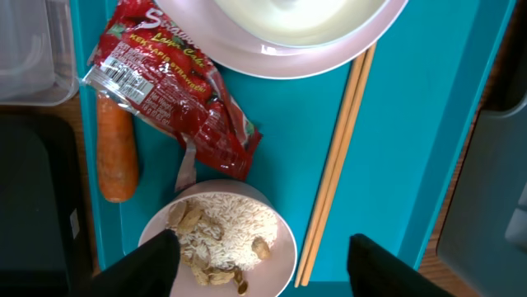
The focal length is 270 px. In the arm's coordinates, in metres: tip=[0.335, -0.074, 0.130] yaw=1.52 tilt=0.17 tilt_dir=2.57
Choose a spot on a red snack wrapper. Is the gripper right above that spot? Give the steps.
Red snack wrapper: at (154, 71)
Going straight down, the gripper lands at: (250, 149)
Offset right in the image ≈ -0.066 m
Offset up in the image ≈ 0.055 m
Image right, in the arm's axes = (cos(yaw), sin(yaw)) = (cos(1.52), sin(1.52)) = (0.051, 0.999)
Image up, in the arm's axes = (-sin(yaw), cos(yaw)) = (-0.999, 0.051)
Move = offset right × image right + offset up × image up = -0.066 × (0.051, 0.999) + 0.055 × (-0.999, 0.051) = (-0.058, -0.063) m
Target = tip + move = (0.335, -0.074) + (-0.058, -0.063) = (0.277, -0.137) m
Length of the move = √((-0.058)² + (-0.063)²) = 0.086 m
Lined up (within 0.02 m)? 0.086 ≥ 0.02, so no
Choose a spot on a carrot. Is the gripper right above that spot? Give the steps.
Carrot: at (118, 167)
Going straight down, the gripper lands at: (250, 149)
Offset right in the image ≈ -0.096 m
Offset up in the image ≈ -0.012 m
Image right, in the arm's axes = (cos(yaw), sin(yaw)) = (cos(1.52), sin(1.52)) = (0.051, 0.999)
Image up, in the arm's axes = (-sin(yaw), cos(yaw)) = (-0.999, 0.051)
Move = offset right × image right + offset up × image up = -0.096 × (0.051, 0.999) + (-0.012) × (-0.999, 0.051) = (0.007, -0.097) m
Target = tip + move = (0.335, -0.074) + (0.007, -0.097) = (0.342, -0.171) m
Length of the move = √(0.007² + (-0.097)²) = 0.097 m
Lined up (within 0.02 m)? 0.097 ≥ 0.02, so no
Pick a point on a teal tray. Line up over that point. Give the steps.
Teal tray: at (438, 46)
Going straight down, the gripper lands at: (250, 149)
Offset right in the image ≈ 0.147 m
Offset up in the image ≈ 0.076 m
Image right, in the arm's axes = (cos(yaw), sin(yaw)) = (cos(1.52), sin(1.52)) = (0.051, 0.999)
Image up, in the arm's axes = (-sin(yaw), cos(yaw)) = (-0.999, 0.051)
Move = offset right × image right + offset up × image up = 0.147 × (0.051, 0.999) + 0.076 × (-0.999, 0.051) = (-0.068, 0.151) m
Target = tip + move = (0.335, -0.074) + (-0.068, 0.151) = (0.267, 0.077) m
Length of the move = √((-0.068)² + 0.151²) = 0.166 m
Lined up already (within 0.02 m)? 0.166 ≥ 0.02, so no
